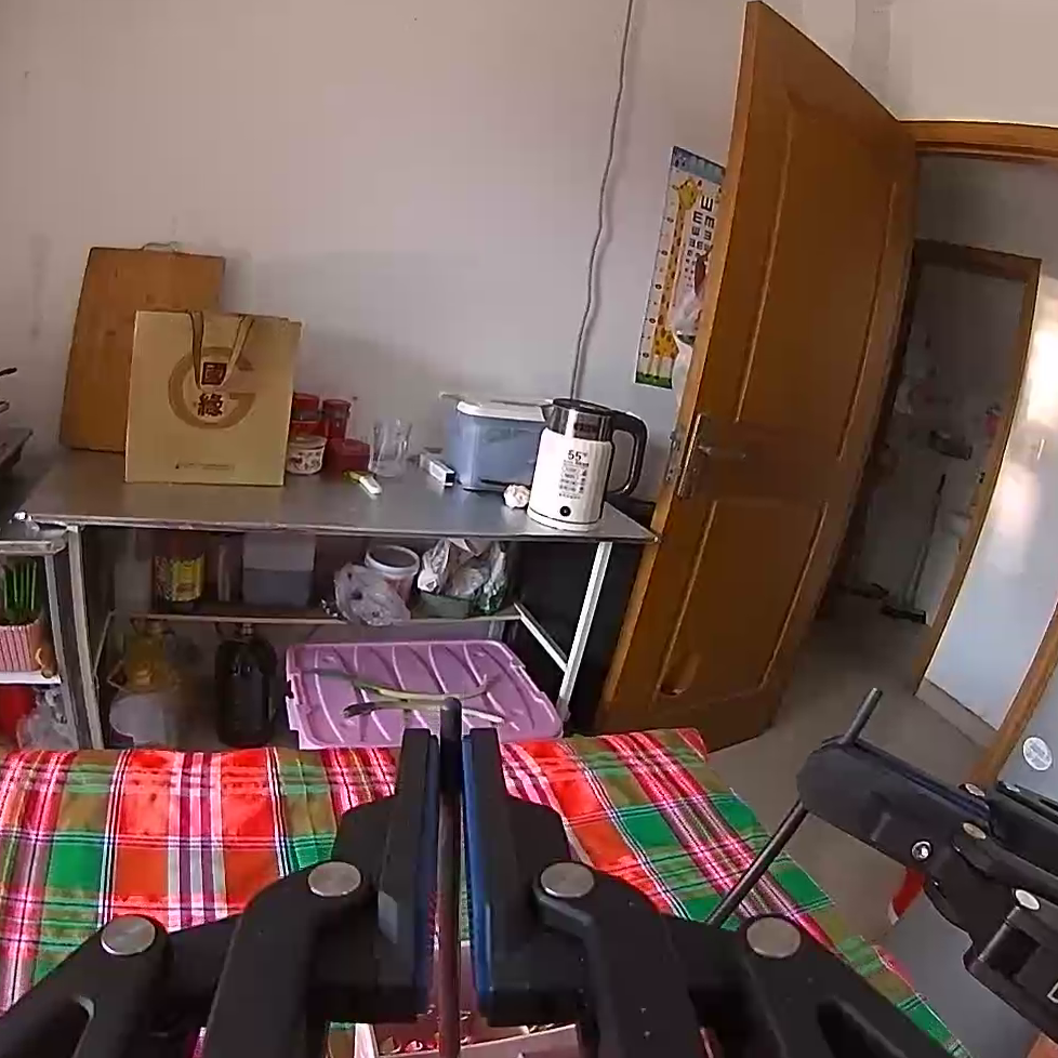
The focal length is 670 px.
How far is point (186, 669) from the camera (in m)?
1.506
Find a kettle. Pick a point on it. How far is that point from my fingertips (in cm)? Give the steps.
Where the fingertips would meet: at (452, 749), depth ≈ 13.1 cm
Kettle: at (572, 465), depth ≈ 122.8 cm
Forward = object depth - fingertip depth = 122.8 - 13.1 = 109.7 cm
Right of the fingertips ≈ 22.3 cm
Down from the fingertips ≈ -24.2 cm
Straight-line distance = √(forward² + right² + down²) = √(109.7² + 22.3² + (-24.2)²) = 114.5 cm
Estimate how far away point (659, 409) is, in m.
1.763
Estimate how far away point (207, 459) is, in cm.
117.3
